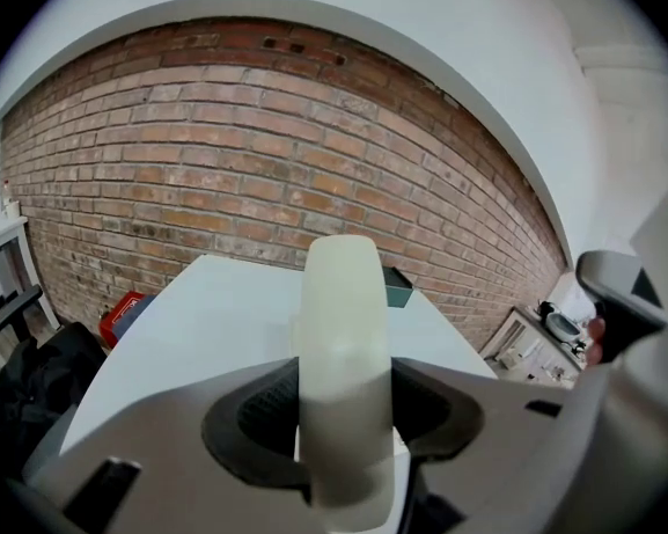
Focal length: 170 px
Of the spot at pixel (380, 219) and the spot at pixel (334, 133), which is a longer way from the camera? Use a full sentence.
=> When the spot at pixel (380, 219) and the spot at pixel (334, 133) are compared by camera distance, the farther is the spot at pixel (380, 219).
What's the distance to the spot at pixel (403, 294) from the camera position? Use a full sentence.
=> Measured from the camera, the spot at pixel (403, 294) is 49.5 cm away.
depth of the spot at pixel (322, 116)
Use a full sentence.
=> From where the picture was taken, the spot at pixel (322, 116) is about 37.8 cm away.
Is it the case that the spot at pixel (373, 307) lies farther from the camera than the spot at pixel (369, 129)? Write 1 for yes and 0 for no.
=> 0
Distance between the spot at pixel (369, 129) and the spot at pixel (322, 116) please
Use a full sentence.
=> The vector from the spot at pixel (369, 129) to the spot at pixel (322, 116) has a length of 13.4 cm.
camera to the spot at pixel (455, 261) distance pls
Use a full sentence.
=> Along the camera's viewing axis, the spot at pixel (455, 261) is 66.9 cm out.
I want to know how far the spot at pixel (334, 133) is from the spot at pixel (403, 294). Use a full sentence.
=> distance from the spot at pixel (334, 133) to the spot at pixel (403, 294) is roughly 49.6 cm
